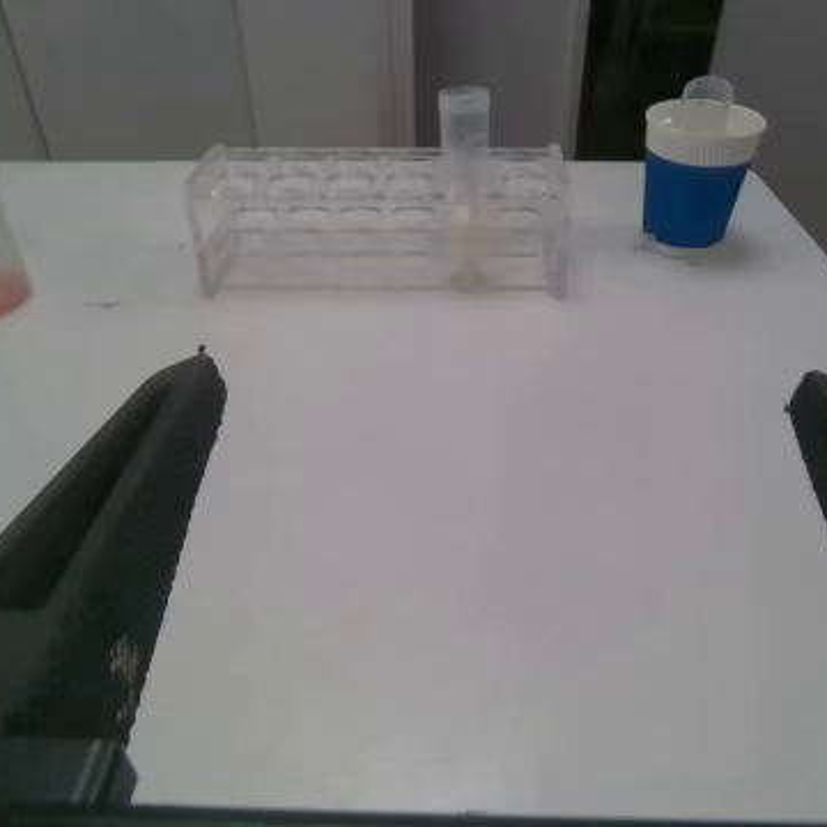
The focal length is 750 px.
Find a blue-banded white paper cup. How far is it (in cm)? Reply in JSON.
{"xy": [697, 152], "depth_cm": 48.0}
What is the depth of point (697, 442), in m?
0.377
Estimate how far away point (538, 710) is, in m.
0.268
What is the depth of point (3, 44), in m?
1.288
